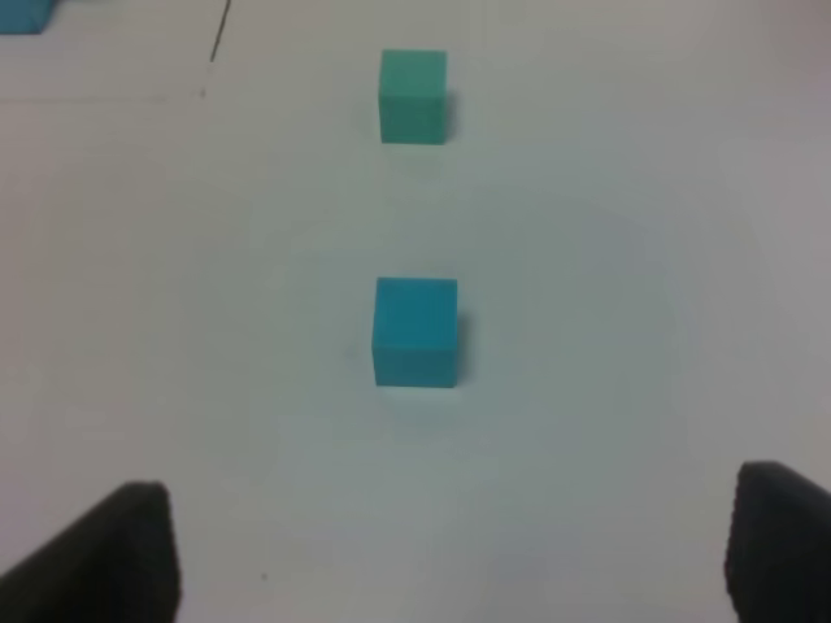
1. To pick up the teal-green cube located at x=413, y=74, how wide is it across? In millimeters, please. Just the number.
40
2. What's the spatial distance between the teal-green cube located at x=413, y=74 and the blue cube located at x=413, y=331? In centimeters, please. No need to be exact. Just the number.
19
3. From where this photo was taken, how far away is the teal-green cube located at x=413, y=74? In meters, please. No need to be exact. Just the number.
0.48
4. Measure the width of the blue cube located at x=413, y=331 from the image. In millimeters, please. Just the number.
40
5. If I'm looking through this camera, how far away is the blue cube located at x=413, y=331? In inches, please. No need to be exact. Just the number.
15
